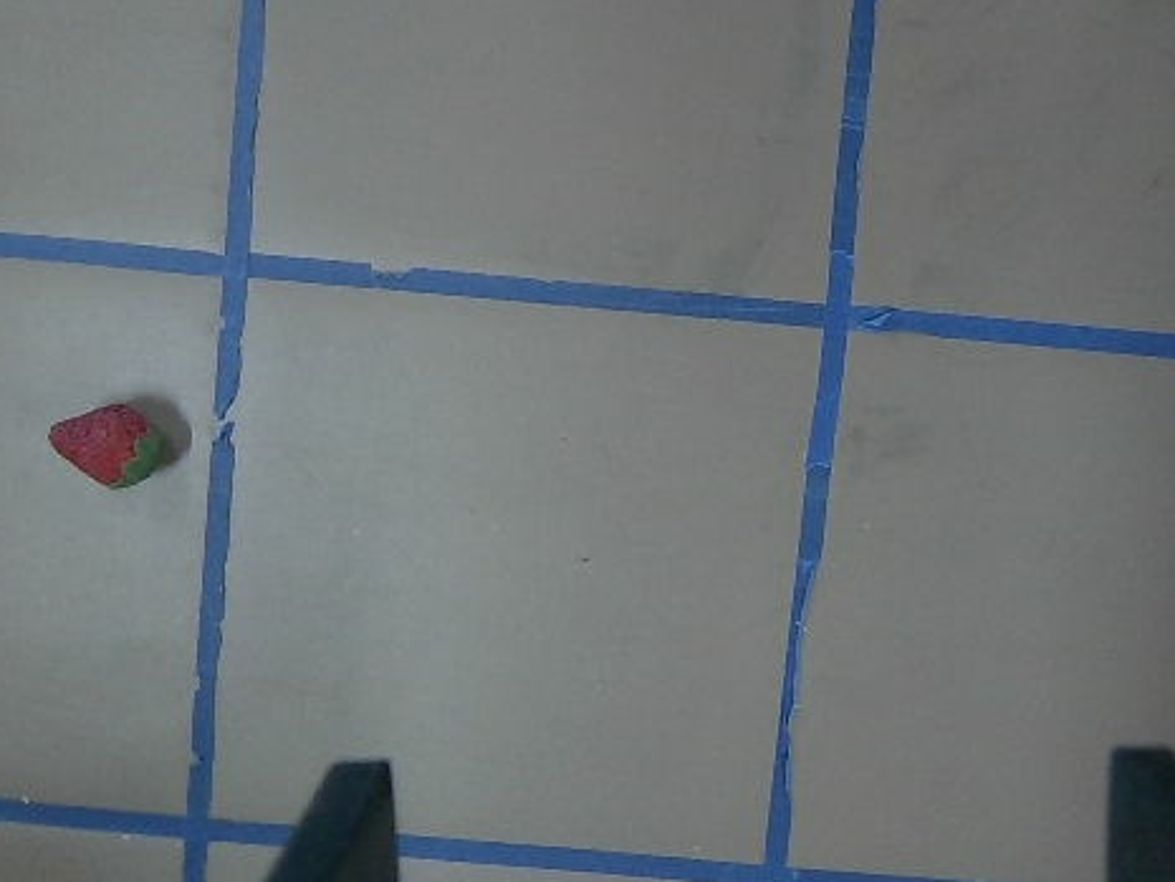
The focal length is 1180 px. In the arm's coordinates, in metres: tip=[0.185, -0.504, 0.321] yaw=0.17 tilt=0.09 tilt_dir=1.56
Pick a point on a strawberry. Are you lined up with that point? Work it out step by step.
Strawberry: at (109, 443)
Where the gripper would land: (682, 490)
Error right in the picture ≈ -0.220 m
Error up in the picture ≈ 0.028 m
Picture right, in the arm's axes = (cos(yaw), sin(yaw)) = (cos(0.17), sin(0.17)) = (0.986, 0.169)
Picture up, in the arm's axes = (-sin(yaw), cos(yaw)) = (-0.169, 0.986)
Move = error right * picture right + error up * picture up = -0.220 * (0.986, 0.169) + 0.028 * (-0.169, 0.986) = (-0.222, -0.010) m
Goal = tip + move = (0.185, -0.504) + (-0.222, -0.010) = (-0.037, -0.514) m
Distance to move = sqrt((-0.222)^2 + (-0.010)^2) = 0.222 m
Lined up (within 0.02 m)? 0.222 >= 0.02, so no
